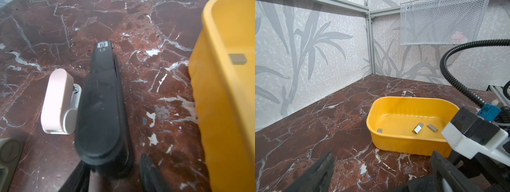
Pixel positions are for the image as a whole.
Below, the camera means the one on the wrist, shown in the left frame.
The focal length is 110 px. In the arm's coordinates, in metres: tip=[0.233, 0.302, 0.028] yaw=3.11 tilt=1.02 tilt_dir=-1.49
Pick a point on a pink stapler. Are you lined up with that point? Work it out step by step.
Pink stapler: pixel (58, 101)
Spot straight below the gripper: (116, 159)
Gap right in the image ~ -0.053 m
Gap up in the image ~ 0.047 m
Image right, in the arm's axes = (cos(yaw), sin(yaw)) = (cos(3.11), sin(3.11)) = (-1.000, 0.032)
Image up, in the arm's axes = (-sin(yaw), cos(yaw)) = (-0.032, -1.000)
Move = gap right * image right + gap up * image up = -0.053 * (-1.000, 0.032) + 0.047 * (-0.032, -1.000) = (0.051, -0.049) m
New position = tip + move = (0.233, 0.302) + (0.051, -0.049) = (0.284, 0.253) m
Length of the move = sqrt(0.051**2 + (-0.049)**2) = 0.071 m
Lined up (within 0.02 m)? 0.071 >= 0.02, so no
